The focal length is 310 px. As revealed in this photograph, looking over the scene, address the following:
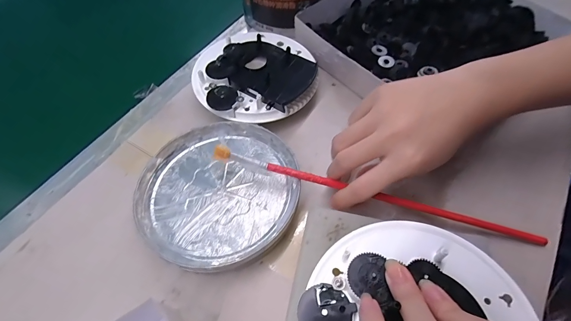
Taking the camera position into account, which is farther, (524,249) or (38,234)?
(38,234)

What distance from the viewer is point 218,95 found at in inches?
11.18

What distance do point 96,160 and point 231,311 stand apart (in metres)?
0.19

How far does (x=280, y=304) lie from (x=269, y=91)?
0.18 meters

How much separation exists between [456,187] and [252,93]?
0.20 metres

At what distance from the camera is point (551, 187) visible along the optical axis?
0.834ft

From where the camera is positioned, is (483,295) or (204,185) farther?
(204,185)

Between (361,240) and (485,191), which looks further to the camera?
(485,191)

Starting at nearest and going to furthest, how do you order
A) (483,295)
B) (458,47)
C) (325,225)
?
(483,295), (325,225), (458,47)

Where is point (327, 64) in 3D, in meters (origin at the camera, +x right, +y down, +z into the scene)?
(0.045, -0.104, 0.329)

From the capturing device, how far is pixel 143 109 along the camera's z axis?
1.068ft

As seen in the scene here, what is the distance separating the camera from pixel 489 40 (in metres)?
0.32

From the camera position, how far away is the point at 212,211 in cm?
24.3

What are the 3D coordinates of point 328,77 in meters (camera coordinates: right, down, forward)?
(0.047, -0.091, 0.335)

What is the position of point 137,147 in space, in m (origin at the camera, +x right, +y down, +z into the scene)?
(-0.142, -0.012, 0.294)

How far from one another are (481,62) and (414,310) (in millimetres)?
173

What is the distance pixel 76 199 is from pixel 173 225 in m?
0.10

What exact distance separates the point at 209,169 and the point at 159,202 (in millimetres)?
48

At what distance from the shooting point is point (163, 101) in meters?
0.33

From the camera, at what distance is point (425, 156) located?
0.646 ft

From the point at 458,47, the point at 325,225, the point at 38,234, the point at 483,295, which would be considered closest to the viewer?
the point at 483,295

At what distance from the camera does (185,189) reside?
0.838 ft

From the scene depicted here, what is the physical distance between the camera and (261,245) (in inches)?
8.79
